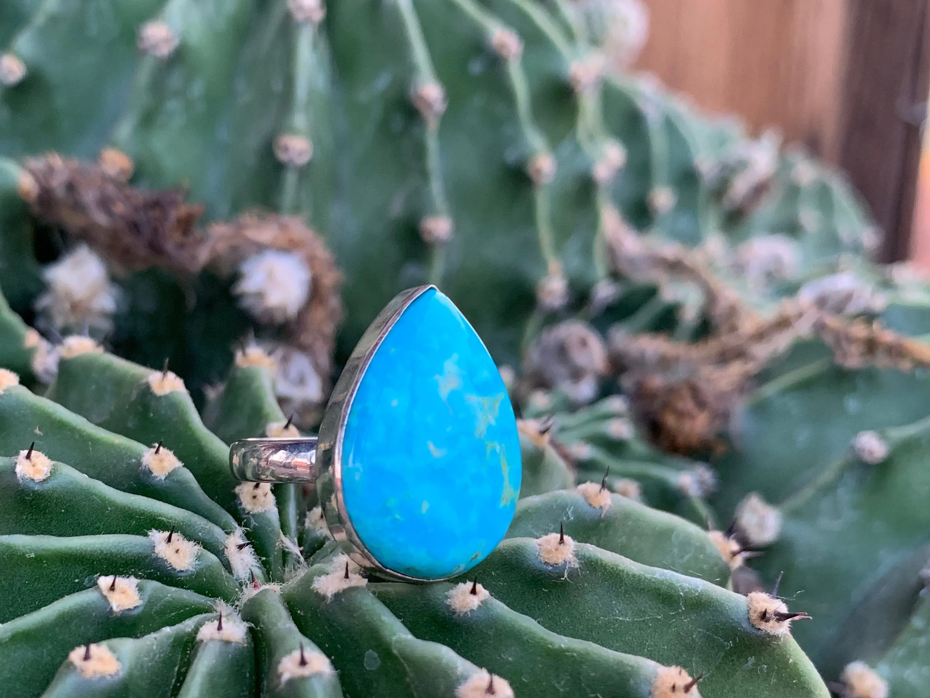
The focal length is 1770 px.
> Before I do anything, I need to know how wide the silver ring located at (x=404, y=456) is. A rough figure will do. Tell me briefly.
The silver ring located at (x=404, y=456) is roughly 2 centimetres across.
> What does the silver bezel setting measure lengthwise? A rough figure will do. Tell me briefly.
The maximum extent of the silver bezel setting is roughly 2 centimetres.
> How far is the teardrop-shaped stone from where the picture was taken? A rough figure will do. Tell me briefly.
The distance from the camera to the teardrop-shaped stone is 15 centimetres.
> The silver ring located at (x=404, y=456) is how far from the camera? A rough figure will do. Tell me briefly.
The depth of the silver ring located at (x=404, y=456) is 15 centimetres.
